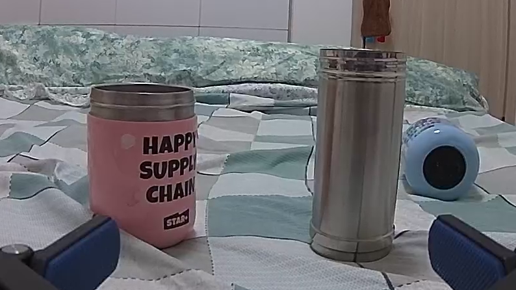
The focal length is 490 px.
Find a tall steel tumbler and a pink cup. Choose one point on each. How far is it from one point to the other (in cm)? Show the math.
Tall steel tumbler: pixel (362, 84), depth ~ 31.6 cm
Pink cup: pixel (141, 127), depth ~ 31.3 cm
Offset in the image plane ~ 14.8 cm
Depth offset = 31.6 - 31.3 = 0.3 cm
Straight-line distance = sqrt(offset in the image plane**2 + depth offset**2) = sqrt(14.8**2 + 0.3**2) = 14.8 cm
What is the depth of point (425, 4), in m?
2.349
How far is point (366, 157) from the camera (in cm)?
32.2
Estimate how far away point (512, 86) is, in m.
2.402
